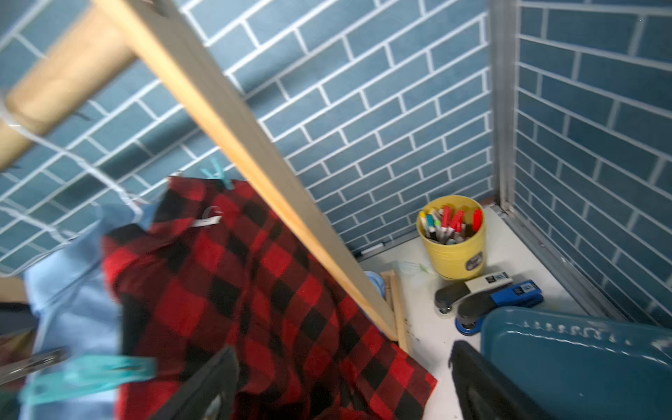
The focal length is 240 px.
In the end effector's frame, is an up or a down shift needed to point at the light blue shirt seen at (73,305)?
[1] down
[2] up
1
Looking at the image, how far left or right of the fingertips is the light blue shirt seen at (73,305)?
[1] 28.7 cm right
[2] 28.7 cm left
2
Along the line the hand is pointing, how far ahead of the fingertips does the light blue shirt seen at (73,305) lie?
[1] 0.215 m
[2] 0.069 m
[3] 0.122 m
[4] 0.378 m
3
